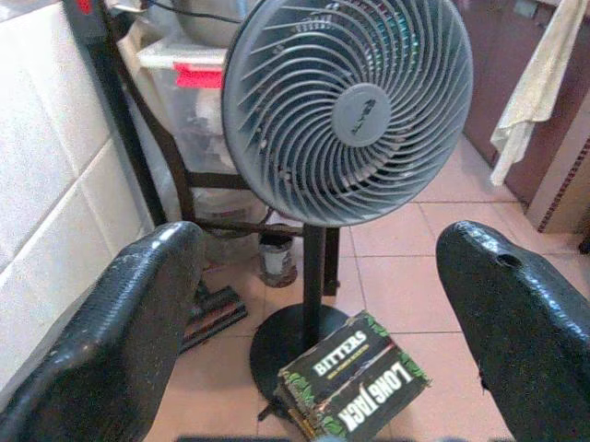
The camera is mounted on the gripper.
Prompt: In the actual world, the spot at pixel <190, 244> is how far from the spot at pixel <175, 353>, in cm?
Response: 2.6 cm.

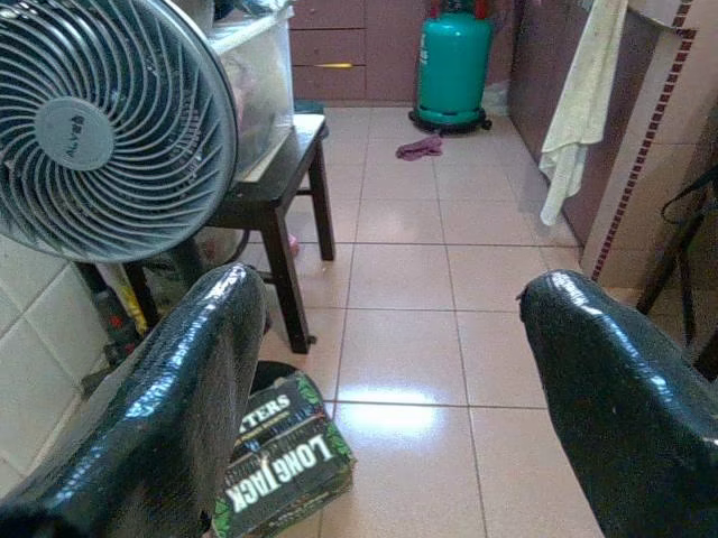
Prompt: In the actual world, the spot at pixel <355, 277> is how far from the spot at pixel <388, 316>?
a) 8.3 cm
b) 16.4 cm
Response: b

